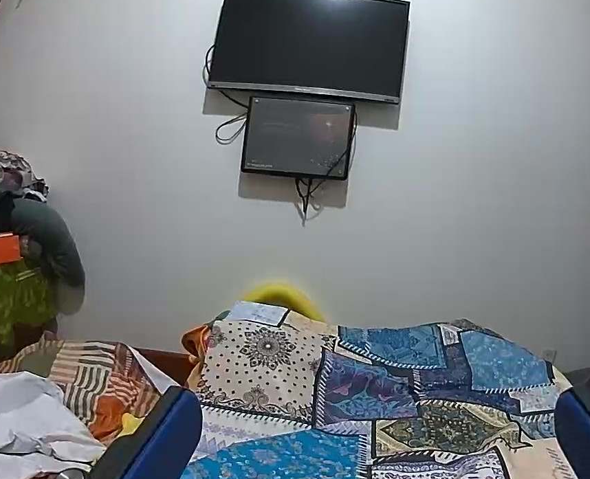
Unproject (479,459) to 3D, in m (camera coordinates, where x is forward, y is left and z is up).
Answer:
(0.423, -0.214, -0.266)

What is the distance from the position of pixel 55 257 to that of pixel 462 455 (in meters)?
1.616

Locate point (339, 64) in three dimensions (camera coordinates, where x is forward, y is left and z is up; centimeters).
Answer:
(149.9, -14.5, 66.4)

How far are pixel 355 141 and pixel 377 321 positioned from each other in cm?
72.6

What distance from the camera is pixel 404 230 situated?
5.340 ft

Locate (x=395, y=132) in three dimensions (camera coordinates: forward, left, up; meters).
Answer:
(1.586, -0.379, 0.424)

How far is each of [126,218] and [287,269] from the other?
27.96 inches

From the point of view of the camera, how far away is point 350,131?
151.7 cm

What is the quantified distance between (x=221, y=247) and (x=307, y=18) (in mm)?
957

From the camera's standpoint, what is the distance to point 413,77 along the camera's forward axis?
1.557 meters

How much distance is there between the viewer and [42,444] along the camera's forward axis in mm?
619

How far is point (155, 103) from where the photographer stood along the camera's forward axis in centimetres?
161.5

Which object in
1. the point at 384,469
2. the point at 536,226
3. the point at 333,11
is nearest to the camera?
the point at 384,469

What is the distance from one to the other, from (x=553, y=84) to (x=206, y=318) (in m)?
1.807

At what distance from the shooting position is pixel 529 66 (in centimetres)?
151.9

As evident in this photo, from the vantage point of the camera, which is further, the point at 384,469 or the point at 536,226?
the point at 536,226

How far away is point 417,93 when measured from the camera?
1.564 m

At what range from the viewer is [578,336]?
5.406 feet

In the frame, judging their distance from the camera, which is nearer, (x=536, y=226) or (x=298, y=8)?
(x=298, y=8)

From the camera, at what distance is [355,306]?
5.497 ft

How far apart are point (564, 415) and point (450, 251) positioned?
1637 millimetres

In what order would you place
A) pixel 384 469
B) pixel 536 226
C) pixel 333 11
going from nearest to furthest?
pixel 384 469, pixel 333 11, pixel 536 226
